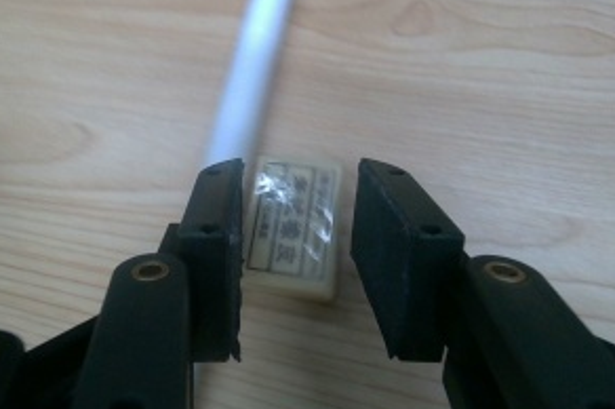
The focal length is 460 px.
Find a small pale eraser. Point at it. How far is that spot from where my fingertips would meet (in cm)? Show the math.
Where the fingertips would meet: at (290, 205), depth ≈ 11.2 cm
Small pale eraser: at (293, 201), depth ≈ 11.0 cm
Ahead = object depth - fingertip depth = 11.0 - 11.2 = -0.2 cm
Right of the fingertips ≈ 0.1 cm
Down from the fingertips ≈ -0.1 cm
Total distance = √(ahead² + right² + down²) = √((-0.2)² + 0.1² + (-0.1)²) = 0.2 cm
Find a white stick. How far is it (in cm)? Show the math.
Location: (262, 30)
Opposite edges: (233, 63), (272, 72)
Span in the image = √((272 - 233)² + (72 - 63)²) = 40 px
Real span ≈ 1.2 cm
Distance from the camera = focal length × real span / span in the image = 460 × 1.2 / 40 = 13.8 cm
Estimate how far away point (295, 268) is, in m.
0.104
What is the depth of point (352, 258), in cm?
10.1
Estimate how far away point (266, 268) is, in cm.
10.5
